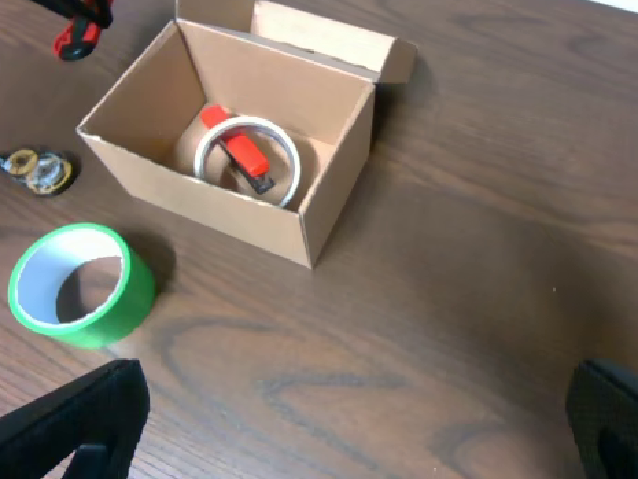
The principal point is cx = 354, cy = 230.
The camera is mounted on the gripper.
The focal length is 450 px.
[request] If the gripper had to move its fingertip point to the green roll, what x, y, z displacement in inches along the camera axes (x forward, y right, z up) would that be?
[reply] (10.7, -8.9, 0.9)
